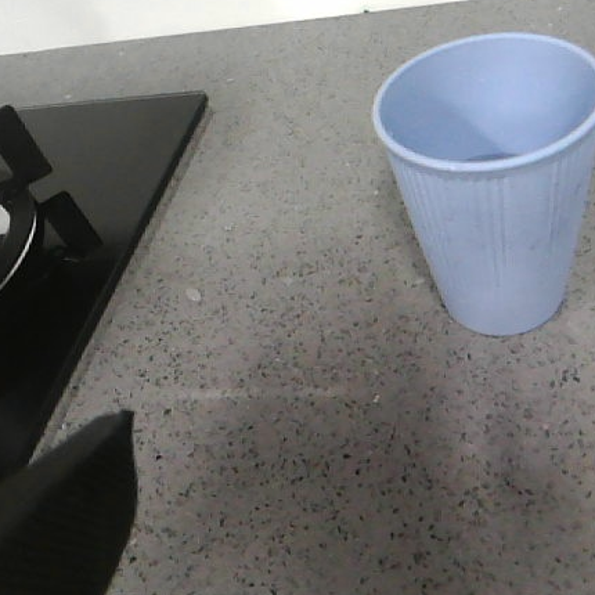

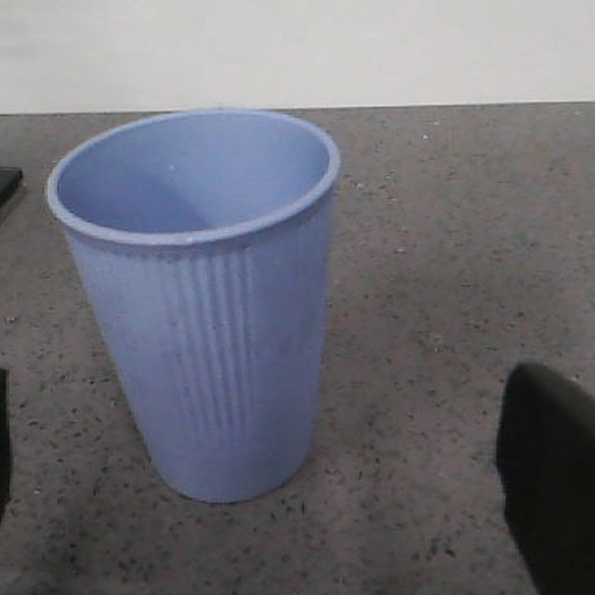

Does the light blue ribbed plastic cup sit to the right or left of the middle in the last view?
left
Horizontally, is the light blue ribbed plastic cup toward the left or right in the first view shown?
right
